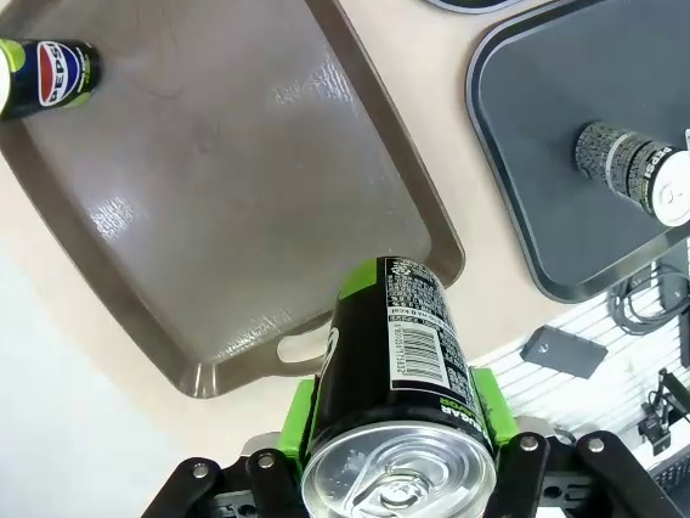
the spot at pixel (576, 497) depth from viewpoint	0.09 m
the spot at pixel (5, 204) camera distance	0.32 m
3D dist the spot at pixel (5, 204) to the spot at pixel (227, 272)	0.23 m
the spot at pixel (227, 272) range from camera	0.36 m
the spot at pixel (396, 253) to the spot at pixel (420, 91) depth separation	0.05 m
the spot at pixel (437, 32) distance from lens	0.29 m
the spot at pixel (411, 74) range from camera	0.30 m
